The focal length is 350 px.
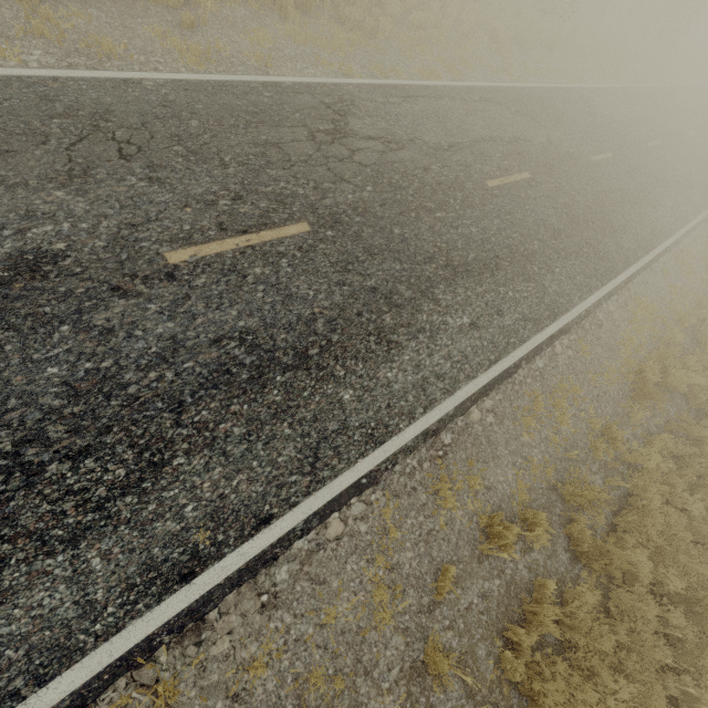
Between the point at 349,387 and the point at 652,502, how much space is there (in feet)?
18.9

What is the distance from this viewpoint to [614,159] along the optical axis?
1247 centimetres

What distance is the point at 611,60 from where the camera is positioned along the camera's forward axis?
18547mm

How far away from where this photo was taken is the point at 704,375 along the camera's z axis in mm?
8789

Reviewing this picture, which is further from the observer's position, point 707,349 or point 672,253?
point 672,253

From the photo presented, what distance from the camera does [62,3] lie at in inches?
240

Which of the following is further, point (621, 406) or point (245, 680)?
point (621, 406)

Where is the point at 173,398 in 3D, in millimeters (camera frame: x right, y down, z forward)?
(-2056, 509, 4023)

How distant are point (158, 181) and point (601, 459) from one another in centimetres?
880

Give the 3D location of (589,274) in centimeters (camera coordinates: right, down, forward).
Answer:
(584, -197, 880)

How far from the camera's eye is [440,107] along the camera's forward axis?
929 centimetres

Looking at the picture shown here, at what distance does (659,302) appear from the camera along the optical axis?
33.0 ft

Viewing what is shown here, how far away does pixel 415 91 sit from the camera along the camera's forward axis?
9.21m

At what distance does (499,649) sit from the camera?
4500 mm

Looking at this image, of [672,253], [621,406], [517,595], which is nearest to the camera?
[517,595]

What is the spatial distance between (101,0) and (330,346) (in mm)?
7805

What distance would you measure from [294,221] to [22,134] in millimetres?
3624

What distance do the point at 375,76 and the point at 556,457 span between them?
979cm

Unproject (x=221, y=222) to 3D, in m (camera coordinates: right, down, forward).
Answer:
(-1.94, -1.92, 5.19)

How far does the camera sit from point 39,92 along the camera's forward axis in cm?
502

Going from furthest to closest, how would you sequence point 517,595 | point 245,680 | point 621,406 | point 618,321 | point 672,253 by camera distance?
point 672,253
point 618,321
point 621,406
point 517,595
point 245,680

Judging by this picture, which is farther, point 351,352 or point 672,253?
point 672,253

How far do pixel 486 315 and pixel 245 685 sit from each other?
6232mm
